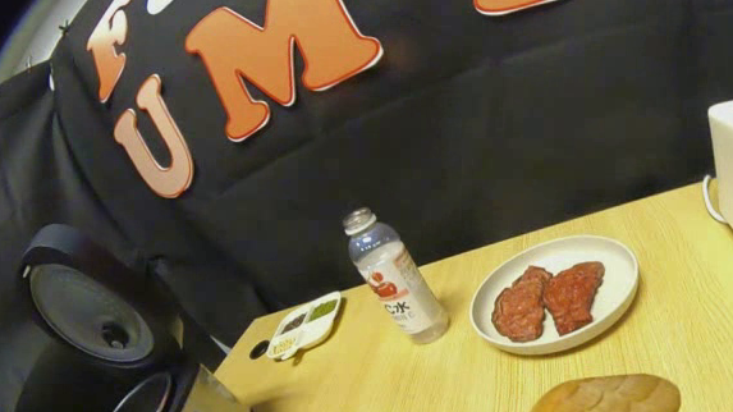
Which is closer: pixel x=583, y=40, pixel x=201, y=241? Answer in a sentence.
Pixel x=583, y=40 is closer.
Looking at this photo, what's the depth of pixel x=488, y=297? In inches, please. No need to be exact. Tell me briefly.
18 inches.
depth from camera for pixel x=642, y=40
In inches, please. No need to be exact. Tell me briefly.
Estimated at 17 inches.
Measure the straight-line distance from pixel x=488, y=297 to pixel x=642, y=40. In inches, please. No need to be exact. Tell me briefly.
Roughly 18 inches in a straight line.
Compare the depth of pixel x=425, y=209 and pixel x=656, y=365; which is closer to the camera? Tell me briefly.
Pixel x=656, y=365, it seems.
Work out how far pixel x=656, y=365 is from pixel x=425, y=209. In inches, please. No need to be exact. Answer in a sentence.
I get 19 inches.
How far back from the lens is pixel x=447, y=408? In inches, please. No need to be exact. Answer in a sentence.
The depth is 14 inches.
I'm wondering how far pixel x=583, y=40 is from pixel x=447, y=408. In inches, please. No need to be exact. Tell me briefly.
About 22 inches apart.
